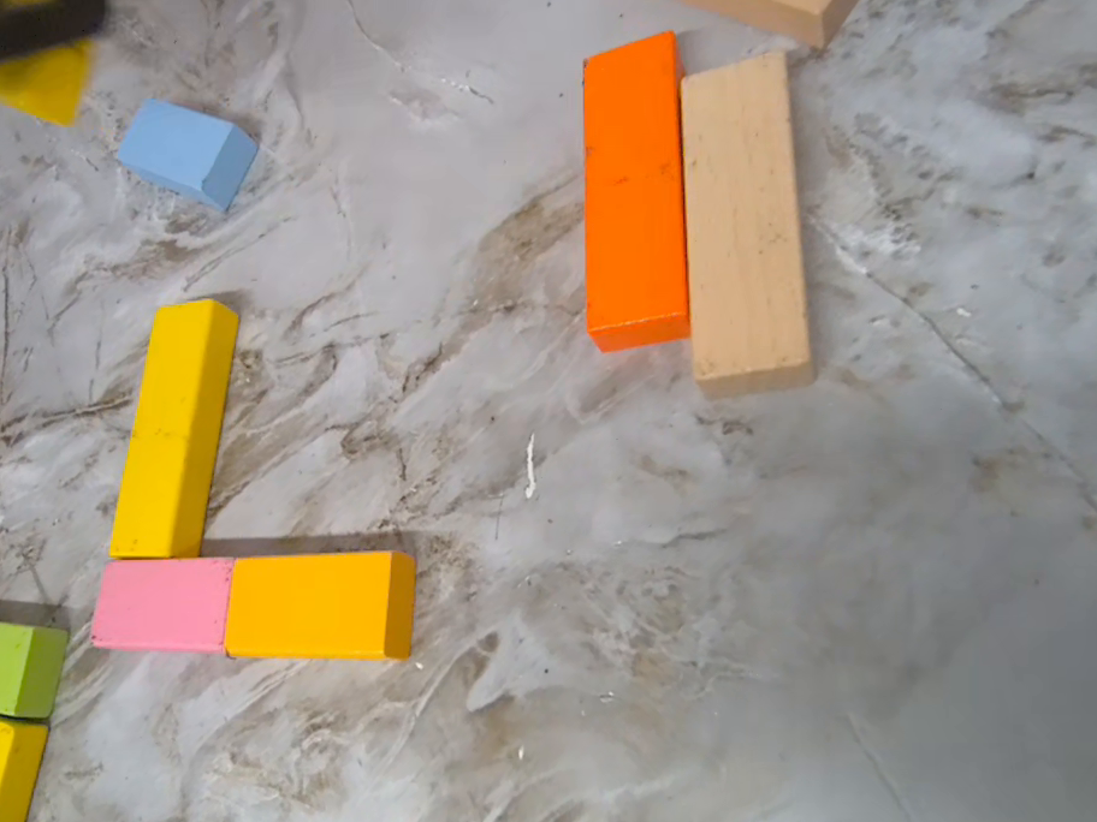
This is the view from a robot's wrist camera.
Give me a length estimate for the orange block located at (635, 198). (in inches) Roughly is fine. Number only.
4
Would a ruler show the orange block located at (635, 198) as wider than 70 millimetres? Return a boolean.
false
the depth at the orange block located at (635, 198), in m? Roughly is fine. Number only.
0.23
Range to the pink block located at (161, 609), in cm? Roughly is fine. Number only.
27
